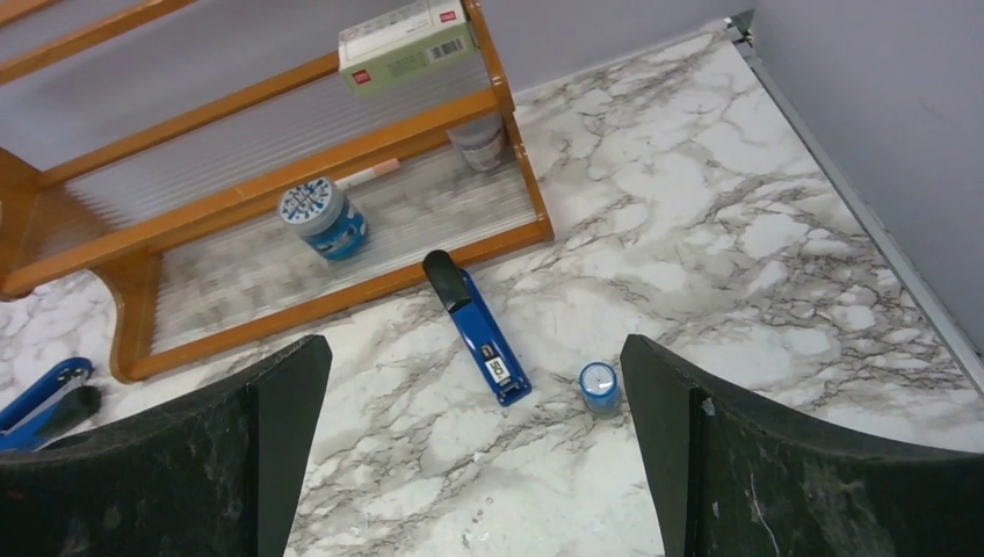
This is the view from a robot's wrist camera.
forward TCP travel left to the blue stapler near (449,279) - 21.1 cm
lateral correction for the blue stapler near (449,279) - left by 3.5 cm
